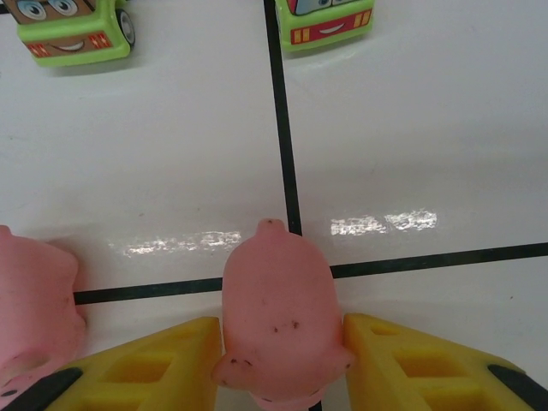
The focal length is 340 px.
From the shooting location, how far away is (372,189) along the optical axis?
4.19 inches

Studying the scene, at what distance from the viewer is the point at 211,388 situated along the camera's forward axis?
82 millimetres

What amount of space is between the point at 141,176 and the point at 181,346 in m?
0.059

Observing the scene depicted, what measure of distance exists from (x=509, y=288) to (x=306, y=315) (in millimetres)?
68

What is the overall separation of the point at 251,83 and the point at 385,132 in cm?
4.6

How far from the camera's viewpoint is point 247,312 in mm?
81

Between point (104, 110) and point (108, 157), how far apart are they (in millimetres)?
16

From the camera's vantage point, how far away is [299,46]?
0.346 ft

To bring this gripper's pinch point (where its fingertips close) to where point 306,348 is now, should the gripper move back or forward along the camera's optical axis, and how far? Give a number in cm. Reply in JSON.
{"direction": "back", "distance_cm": 1.7}

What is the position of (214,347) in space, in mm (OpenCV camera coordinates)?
(-15, 35, 85)

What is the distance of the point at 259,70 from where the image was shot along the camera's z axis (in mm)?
111

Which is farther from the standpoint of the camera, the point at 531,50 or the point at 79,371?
the point at 531,50

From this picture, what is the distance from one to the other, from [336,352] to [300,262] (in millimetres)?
23

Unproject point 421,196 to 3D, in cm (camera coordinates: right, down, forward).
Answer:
(4.6, -0.4, 10.6)

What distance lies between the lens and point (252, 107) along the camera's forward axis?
110mm

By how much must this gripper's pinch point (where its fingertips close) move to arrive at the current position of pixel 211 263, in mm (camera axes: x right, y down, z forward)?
(-22, -17, 13)

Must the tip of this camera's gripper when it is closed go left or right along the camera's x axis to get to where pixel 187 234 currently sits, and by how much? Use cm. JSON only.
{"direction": "left", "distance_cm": 2.9}

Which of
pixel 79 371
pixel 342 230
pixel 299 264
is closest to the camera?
pixel 79 371

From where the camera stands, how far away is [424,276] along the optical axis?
0.103 meters

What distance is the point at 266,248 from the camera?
0.088 metres

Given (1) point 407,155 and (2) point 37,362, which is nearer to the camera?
(2) point 37,362

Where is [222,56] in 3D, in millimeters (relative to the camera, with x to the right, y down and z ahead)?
(-17, -51, 112)

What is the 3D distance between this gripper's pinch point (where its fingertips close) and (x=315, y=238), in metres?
0.030

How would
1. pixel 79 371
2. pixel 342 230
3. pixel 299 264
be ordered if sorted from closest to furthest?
pixel 79 371 → pixel 299 264 → pixel 342 230

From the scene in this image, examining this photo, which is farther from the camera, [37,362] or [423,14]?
[423,14]

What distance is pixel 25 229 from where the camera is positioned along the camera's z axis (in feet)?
0.356

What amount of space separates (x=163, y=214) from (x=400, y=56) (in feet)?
0.304
